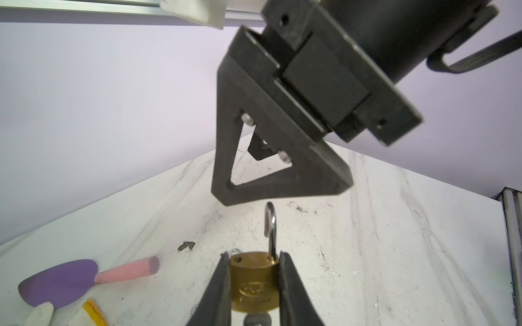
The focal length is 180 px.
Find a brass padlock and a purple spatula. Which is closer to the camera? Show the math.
Brass padlock: at (254, 267), depth: about 8.0 cm
Purple spatula: at (58, 285), depth: about 29.5 cm
Compare the depths: 8.0 < 29.5
Answer: brass padlock
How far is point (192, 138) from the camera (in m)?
0.615
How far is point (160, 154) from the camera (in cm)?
56.3
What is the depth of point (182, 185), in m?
0.506
